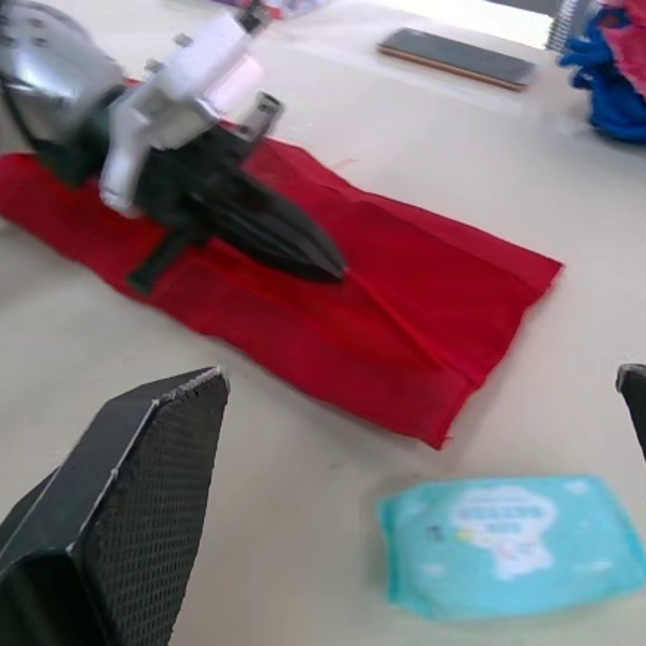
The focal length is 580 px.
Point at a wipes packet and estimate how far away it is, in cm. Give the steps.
Position in the image: (516, 540)
Endpoints: (510, 478), (523, 615)
Size in pixels = sqrt((523 - 510)^2 + (615 - 478)^2) = 138 px
Real size ≈ 4.8 cm
Depth = focal length * real size / size in pixels = 580 * 4.8 / 138 = 20.2 cm
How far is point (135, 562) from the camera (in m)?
0.065
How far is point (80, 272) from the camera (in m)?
0.315
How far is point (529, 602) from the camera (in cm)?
20.3
